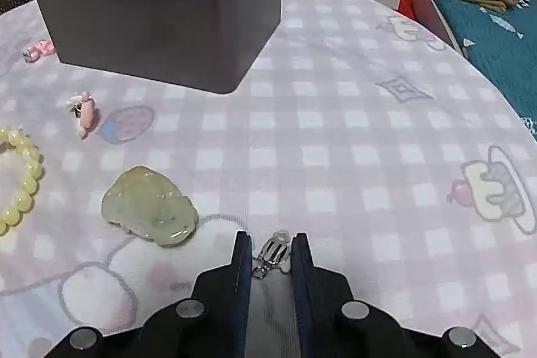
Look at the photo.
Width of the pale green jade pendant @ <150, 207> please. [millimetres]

Maybe 27mm.

